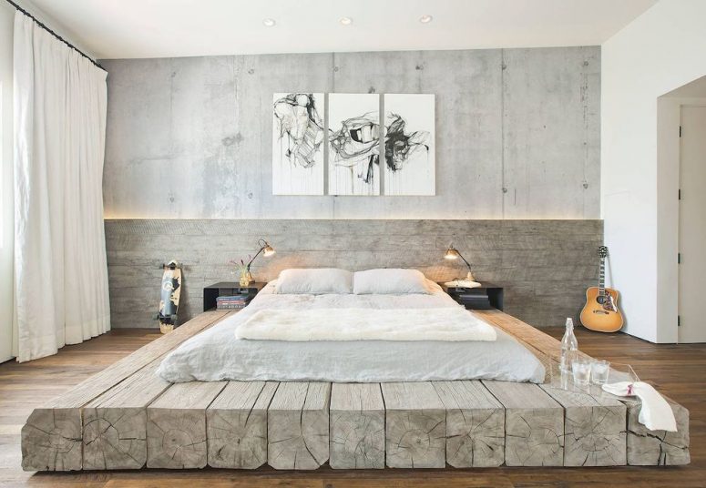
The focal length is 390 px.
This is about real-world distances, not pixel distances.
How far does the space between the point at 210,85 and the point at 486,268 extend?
142 inches

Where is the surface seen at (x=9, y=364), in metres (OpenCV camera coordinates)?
(-2.67, 0.94, 3.01)

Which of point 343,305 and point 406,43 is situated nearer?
point 343,305

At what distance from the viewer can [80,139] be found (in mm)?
3770

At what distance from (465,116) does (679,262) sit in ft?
8.07

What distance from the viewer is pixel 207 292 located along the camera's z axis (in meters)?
3.87

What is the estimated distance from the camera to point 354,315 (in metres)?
2.44

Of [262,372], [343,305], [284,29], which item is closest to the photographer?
[262,372]

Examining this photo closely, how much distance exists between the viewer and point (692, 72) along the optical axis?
10.2 ft

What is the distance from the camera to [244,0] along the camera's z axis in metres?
3.29

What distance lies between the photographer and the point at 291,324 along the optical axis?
216cm

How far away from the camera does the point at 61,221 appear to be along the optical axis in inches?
136

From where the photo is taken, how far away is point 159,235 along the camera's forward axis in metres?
4.15

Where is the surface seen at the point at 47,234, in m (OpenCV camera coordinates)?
(-2.57, -0.08, 3.25)

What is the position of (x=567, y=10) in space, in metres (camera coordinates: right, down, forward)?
(1.94, -2.12, 3.51)

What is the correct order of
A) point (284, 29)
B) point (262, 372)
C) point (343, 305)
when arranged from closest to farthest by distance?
point (262, 372)
point (343, 305)
point (284, 29)

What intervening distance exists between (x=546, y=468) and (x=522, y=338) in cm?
122

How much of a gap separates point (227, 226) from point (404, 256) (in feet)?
6.31

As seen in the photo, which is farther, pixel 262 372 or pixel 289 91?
pixel 289 91

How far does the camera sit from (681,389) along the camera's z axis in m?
2.49

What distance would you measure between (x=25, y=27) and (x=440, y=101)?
12.4 feet

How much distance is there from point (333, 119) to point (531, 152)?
2.19m

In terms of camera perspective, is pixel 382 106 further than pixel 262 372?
Yes
